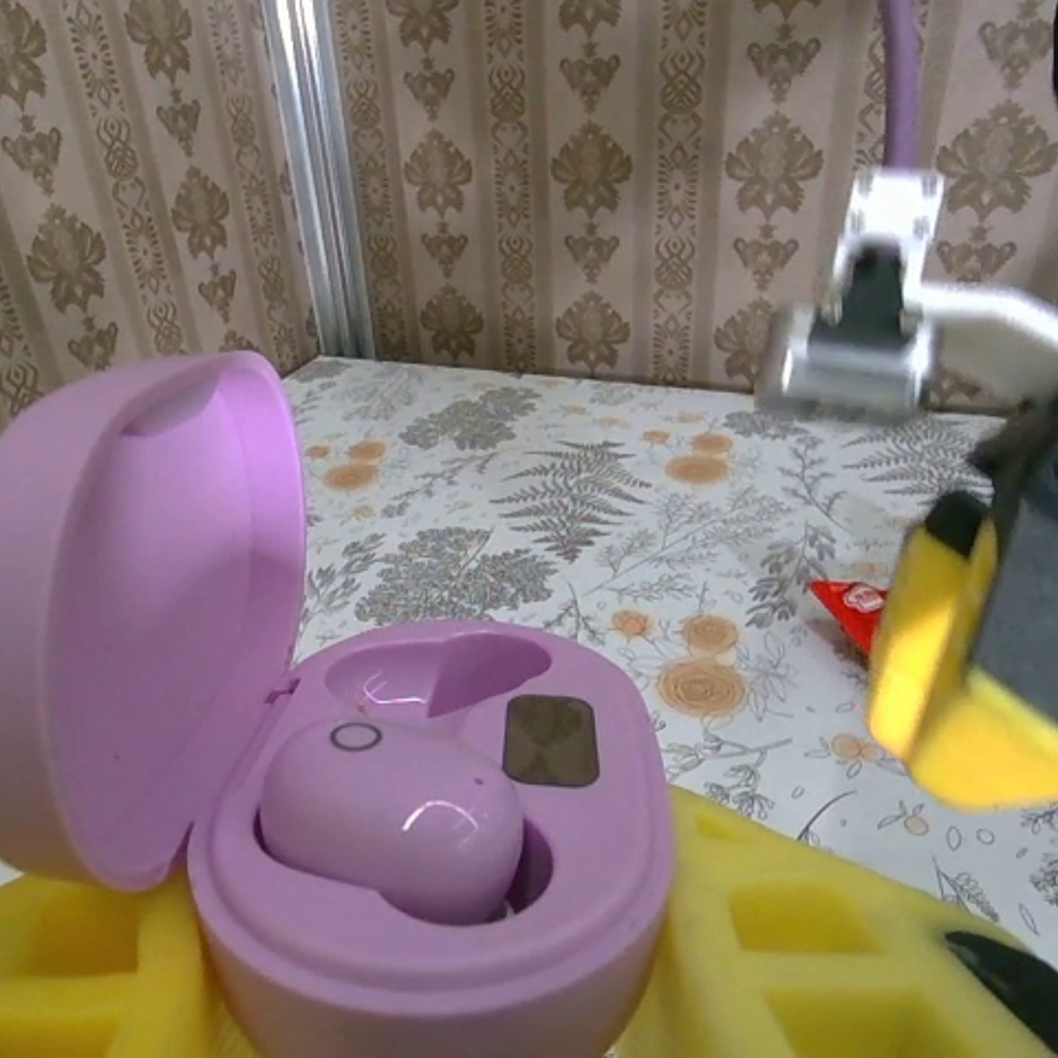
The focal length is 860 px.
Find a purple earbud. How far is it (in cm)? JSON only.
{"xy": [391, 810], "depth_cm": 6.4}
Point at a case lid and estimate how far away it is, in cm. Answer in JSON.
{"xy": [122, 589], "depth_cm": 7.7}
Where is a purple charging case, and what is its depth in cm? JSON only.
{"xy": [122, 688], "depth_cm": 7.6}
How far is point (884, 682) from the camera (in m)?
0.246
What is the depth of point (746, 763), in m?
0.354
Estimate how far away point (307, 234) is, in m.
0.818
